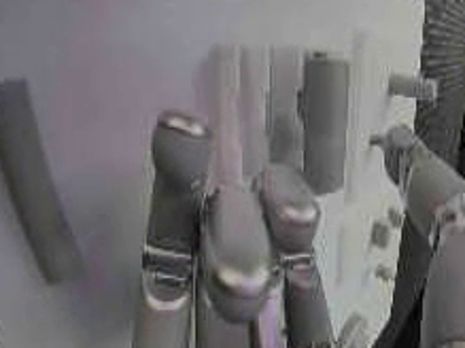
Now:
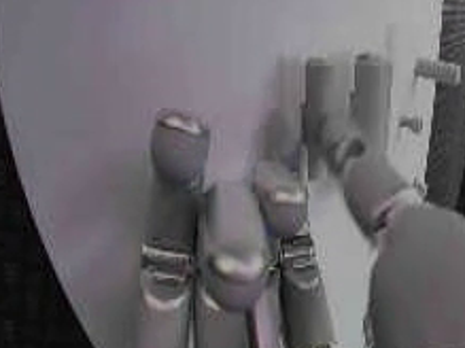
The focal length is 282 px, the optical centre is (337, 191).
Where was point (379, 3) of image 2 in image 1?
[348, 9]
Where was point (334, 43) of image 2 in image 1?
[292, 42]
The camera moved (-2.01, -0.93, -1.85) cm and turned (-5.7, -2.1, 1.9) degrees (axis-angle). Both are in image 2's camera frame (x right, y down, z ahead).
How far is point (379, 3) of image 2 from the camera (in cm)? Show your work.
Match in image 1: (348, 9)
Lens distortion: too large to triangulate
Depth ~ 19.1 cm
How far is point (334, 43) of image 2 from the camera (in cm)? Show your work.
Match in image 1: (292, 42)
Lens distortion: too large to triangulate
Depth ~ 15.9 cm
